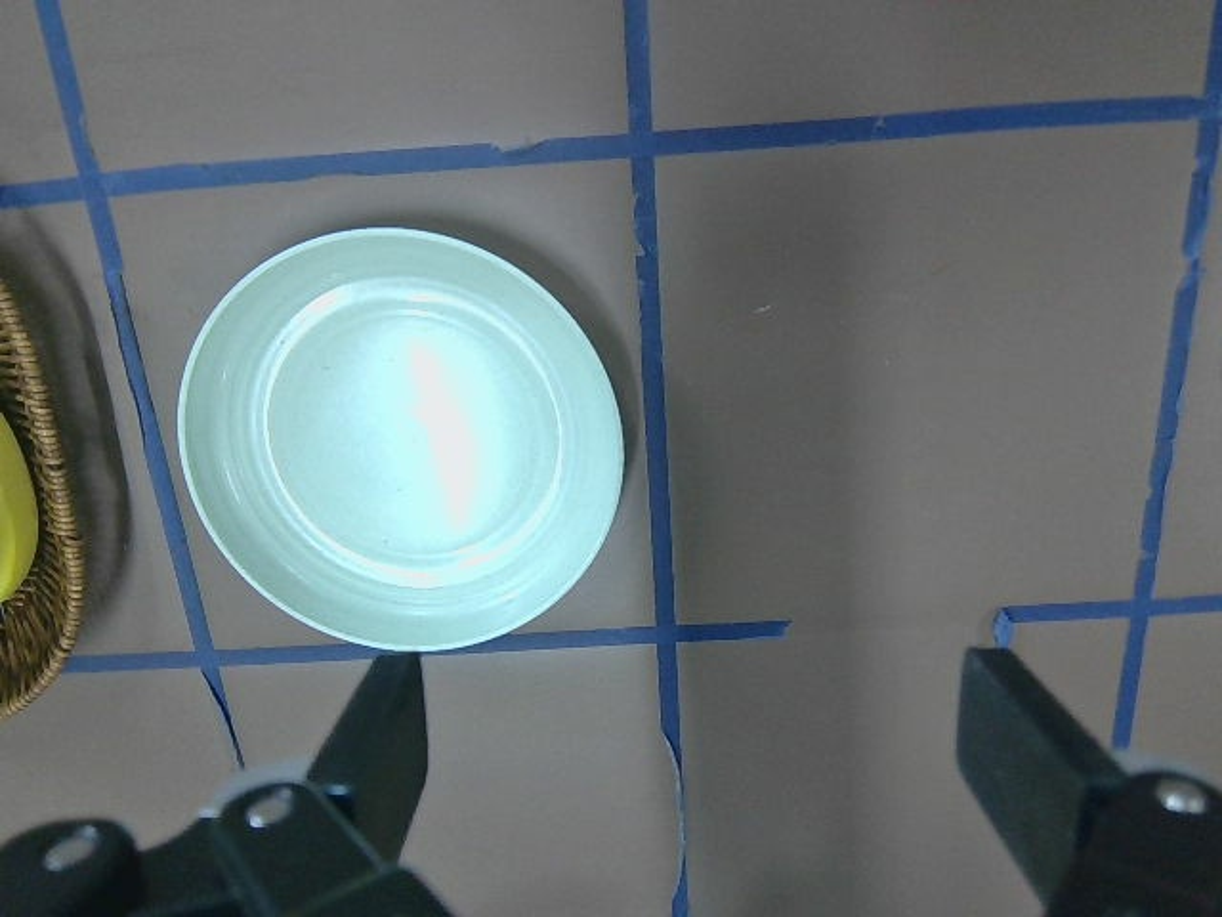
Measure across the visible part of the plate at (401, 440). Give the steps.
Physical size ~ 19.6 cm
Edge pixels: (180, 439), (621, 439)
Size in pixels = 621 - 180 = 441 px
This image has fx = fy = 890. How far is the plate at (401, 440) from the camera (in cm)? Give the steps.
Distance = focal length * physical size / size in pixels = 890 * 19.6 / 441 = 39.6 cm
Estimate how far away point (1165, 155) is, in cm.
37.7
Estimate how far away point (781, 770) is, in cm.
48.1
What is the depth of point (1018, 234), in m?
0.387
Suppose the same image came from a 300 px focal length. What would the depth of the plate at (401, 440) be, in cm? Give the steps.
Distance = focal length * physical size / size in pixels = 300 * 19.6 / 441 = 13.3 cm
